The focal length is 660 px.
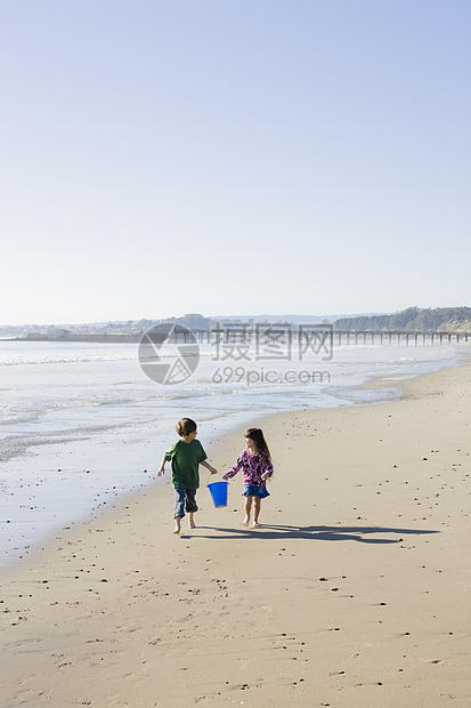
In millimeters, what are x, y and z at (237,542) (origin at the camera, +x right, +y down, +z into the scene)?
(25, 2077, 7281)

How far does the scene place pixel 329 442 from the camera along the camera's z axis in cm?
1420

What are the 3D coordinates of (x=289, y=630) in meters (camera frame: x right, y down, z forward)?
(0.39, 2.04, 4.87)

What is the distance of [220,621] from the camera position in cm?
509

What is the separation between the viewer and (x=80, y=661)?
457 centimetres

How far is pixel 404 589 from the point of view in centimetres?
555

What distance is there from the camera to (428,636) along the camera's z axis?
15.2ft

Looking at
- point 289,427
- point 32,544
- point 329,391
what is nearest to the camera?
point 32,544

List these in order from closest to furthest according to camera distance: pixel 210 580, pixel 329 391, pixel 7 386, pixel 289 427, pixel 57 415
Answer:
pixel 210 580
pixel 289 427
pixel 57 415
pixel 329 391
pixel 7 386

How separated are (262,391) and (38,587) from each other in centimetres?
2348

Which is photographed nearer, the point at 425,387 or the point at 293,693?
the point at 293,693

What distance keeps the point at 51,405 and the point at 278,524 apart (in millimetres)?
17930

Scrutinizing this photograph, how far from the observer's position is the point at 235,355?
75688 millimetres

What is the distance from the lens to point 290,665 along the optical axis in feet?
14.3

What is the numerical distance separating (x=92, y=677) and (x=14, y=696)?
0.49 m

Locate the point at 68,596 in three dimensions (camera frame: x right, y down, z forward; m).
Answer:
(-1.47, 2.14, 5.84)

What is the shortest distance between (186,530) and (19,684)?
3.78 meters

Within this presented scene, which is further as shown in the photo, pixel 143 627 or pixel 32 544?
pixel 32 544

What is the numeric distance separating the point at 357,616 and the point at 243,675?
121cm

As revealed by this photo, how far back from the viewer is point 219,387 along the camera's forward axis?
31781 millimetres

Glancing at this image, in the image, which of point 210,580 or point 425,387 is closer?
point 210,580

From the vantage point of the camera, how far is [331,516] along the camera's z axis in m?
8.17

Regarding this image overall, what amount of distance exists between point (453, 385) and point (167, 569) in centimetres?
2507
